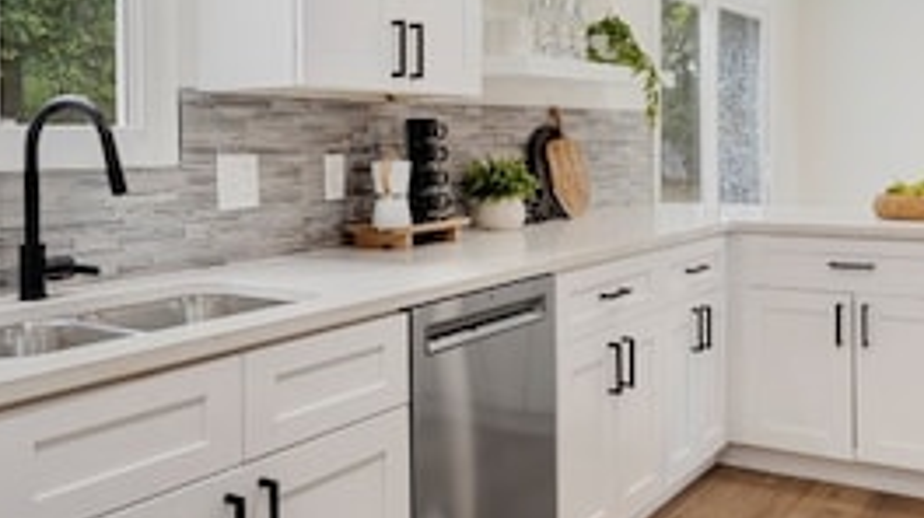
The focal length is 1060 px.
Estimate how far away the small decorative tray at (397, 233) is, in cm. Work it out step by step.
Endpoints: (342, 234), (465, 229)
Physical size: about 34.5 cm
Size in pixels = sqrt((465 - 342)^2 + (234 - 229)^2) = 123 px
Depth = focal length * physical size / size in pixels = 1060 * 34.5 / 123 = 297.3 cm
